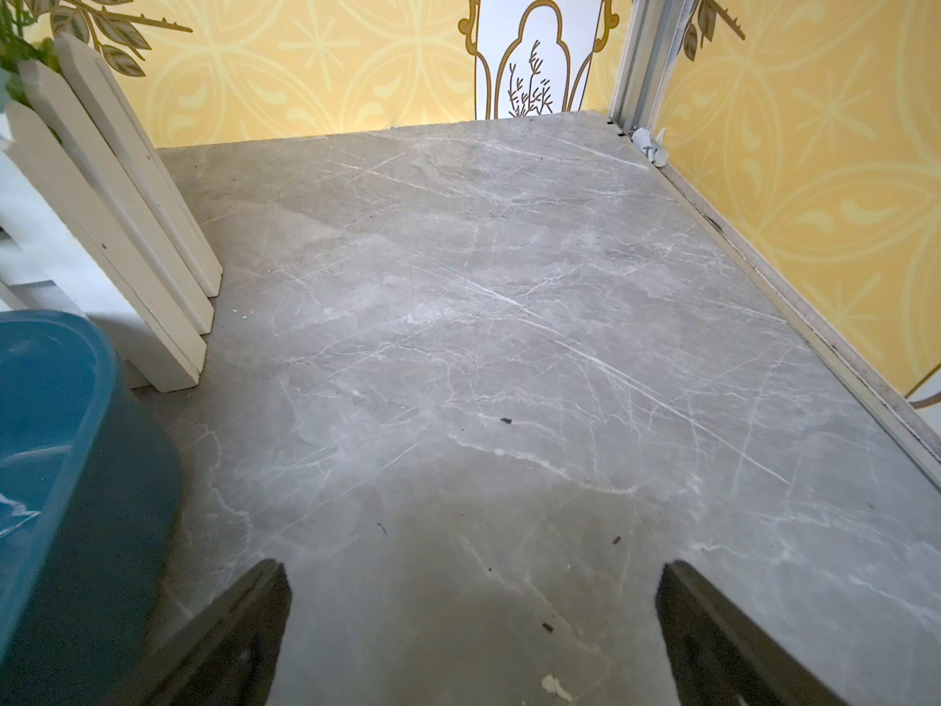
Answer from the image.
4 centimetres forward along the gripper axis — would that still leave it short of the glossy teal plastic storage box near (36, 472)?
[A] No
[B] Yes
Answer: [B]
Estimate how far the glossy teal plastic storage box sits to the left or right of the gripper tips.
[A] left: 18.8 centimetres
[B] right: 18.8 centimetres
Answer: [A]
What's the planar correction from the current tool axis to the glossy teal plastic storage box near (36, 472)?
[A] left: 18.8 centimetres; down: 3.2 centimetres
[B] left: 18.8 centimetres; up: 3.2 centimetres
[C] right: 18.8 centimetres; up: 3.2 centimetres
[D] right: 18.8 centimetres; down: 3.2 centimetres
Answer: [A]
